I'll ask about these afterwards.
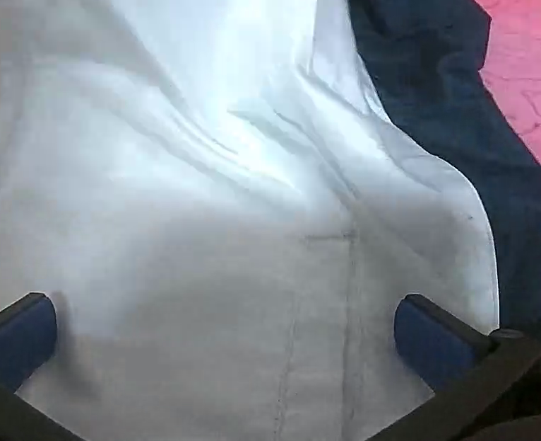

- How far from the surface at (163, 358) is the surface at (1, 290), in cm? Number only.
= 5.3
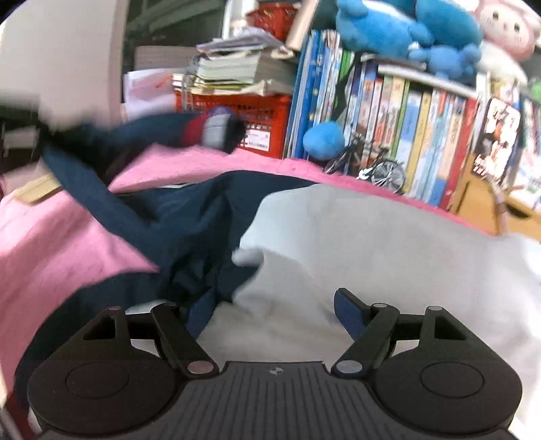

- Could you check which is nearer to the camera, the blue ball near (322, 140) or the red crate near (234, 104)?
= blue ball
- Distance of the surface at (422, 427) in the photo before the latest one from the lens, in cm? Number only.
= 6.6
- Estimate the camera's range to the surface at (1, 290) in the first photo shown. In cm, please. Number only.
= 14.0
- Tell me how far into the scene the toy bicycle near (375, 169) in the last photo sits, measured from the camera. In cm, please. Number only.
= 44.2
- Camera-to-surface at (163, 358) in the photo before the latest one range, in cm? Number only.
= 13.6
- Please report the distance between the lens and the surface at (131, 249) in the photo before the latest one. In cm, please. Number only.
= 15.5
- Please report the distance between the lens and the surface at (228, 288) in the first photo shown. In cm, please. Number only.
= 14.8
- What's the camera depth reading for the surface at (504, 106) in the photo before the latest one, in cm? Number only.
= 27.0
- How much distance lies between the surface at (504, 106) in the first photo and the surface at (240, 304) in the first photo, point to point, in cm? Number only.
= 20.6
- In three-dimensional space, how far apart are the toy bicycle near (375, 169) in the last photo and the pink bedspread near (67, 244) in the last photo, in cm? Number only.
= 49.7
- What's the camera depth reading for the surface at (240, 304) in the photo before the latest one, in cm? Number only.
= 14.5
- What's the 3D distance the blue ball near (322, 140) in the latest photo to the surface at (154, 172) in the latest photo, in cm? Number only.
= 30.6
